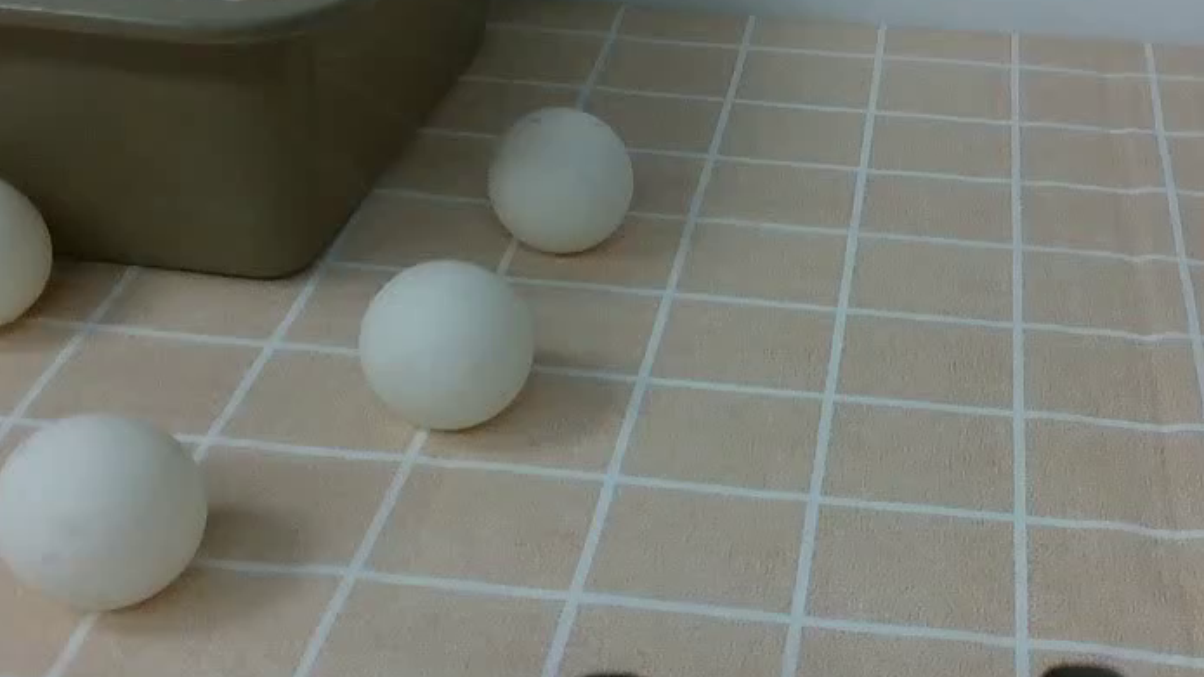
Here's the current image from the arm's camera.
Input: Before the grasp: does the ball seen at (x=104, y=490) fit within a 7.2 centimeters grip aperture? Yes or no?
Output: yes
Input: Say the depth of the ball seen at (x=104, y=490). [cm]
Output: 31.0 centimeters
